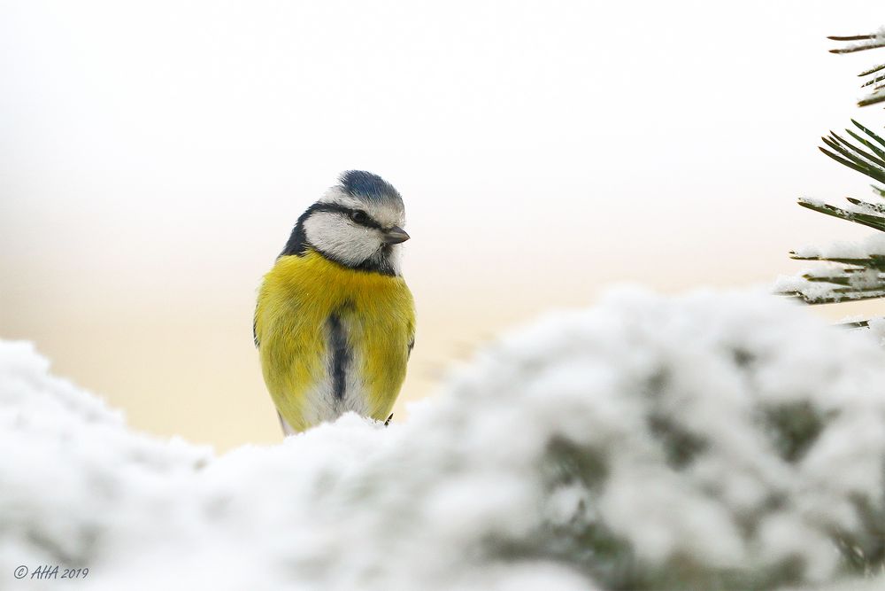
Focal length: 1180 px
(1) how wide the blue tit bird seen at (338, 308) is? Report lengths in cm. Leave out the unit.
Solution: 5.0
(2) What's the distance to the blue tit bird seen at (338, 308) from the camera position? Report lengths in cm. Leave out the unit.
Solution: 36.5
